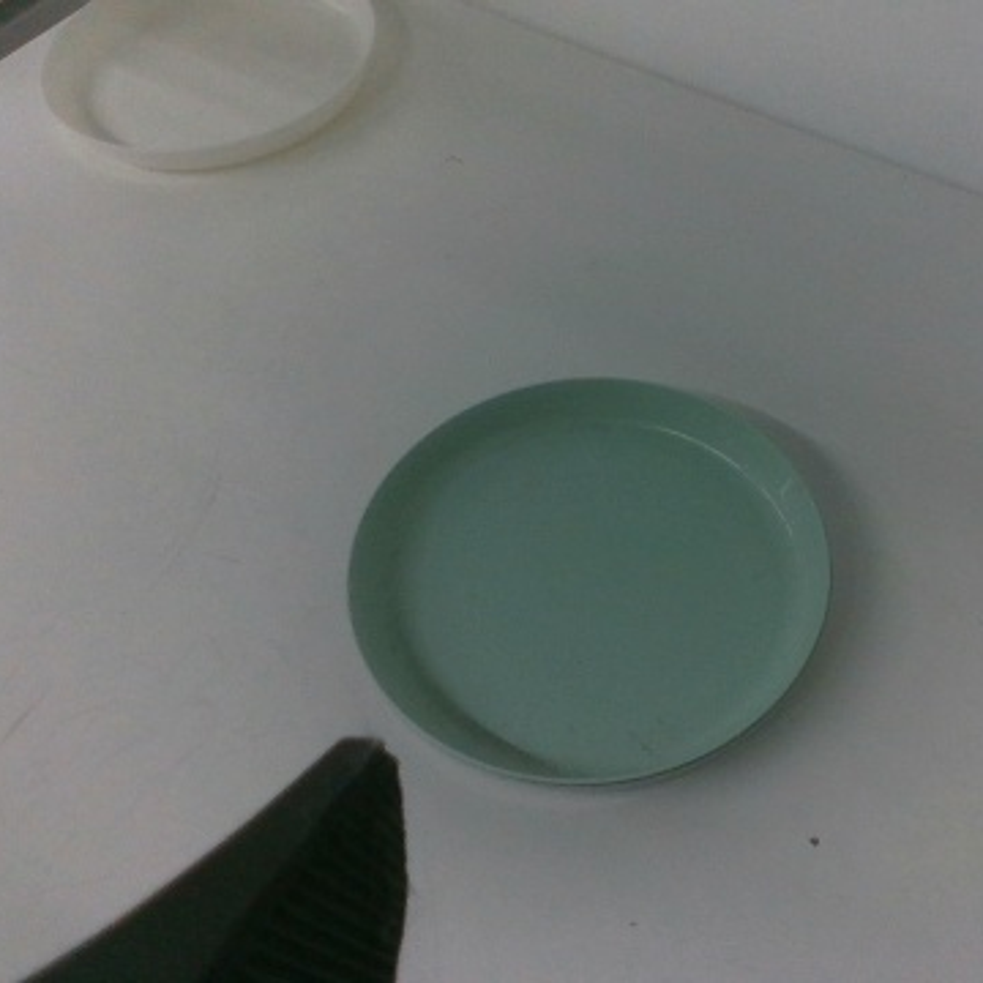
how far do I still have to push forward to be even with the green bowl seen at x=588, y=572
34.9cm
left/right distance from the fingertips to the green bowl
left by 2.6cm
